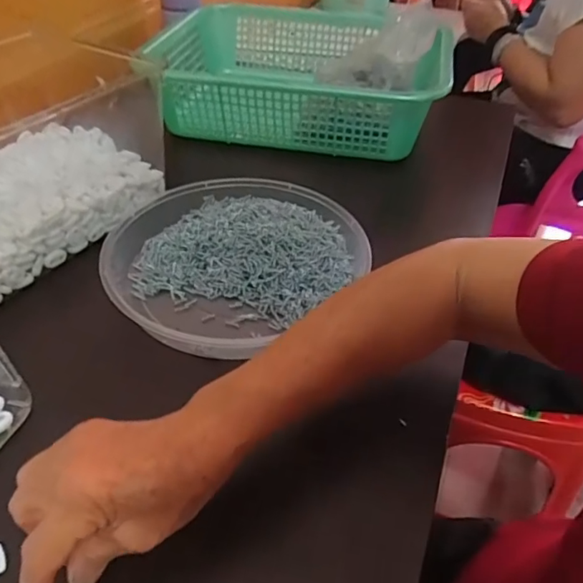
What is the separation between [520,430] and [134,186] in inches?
25.21

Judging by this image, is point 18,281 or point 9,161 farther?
point 9,161

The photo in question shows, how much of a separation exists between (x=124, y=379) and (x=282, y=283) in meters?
0.159

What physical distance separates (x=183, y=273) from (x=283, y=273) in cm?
9.4

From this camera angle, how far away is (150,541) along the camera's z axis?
10.54 inches

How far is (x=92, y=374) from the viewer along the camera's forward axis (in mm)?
455

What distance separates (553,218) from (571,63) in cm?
32.6

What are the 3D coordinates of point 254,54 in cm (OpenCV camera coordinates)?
(-6.0, -38.8, 85.4)

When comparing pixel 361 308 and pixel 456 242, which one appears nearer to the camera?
pixel 361 308

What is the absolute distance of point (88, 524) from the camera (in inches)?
9.90

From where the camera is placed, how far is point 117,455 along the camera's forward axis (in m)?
0.263

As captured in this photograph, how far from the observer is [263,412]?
0.290 metres

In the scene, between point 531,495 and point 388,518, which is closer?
point 388,518

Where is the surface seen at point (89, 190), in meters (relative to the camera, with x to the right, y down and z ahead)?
(-0.194, -0.097, 0.504)

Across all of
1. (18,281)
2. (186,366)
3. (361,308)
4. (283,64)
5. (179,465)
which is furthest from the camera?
(283,64)

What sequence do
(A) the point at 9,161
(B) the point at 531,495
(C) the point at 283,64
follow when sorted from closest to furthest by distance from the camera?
(A) the point at 9,161 < (C) the point at 283,64 < (B) the point at 531,495

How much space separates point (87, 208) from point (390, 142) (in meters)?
0.356

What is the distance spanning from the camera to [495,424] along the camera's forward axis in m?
0.784

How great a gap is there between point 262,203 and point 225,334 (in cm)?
15.1

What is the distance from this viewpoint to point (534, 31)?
1.073 m

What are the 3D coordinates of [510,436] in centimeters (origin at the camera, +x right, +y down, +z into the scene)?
(32.9, 21.8, 78.6)

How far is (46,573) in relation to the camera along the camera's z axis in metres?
0.257

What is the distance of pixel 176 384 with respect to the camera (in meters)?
0.416
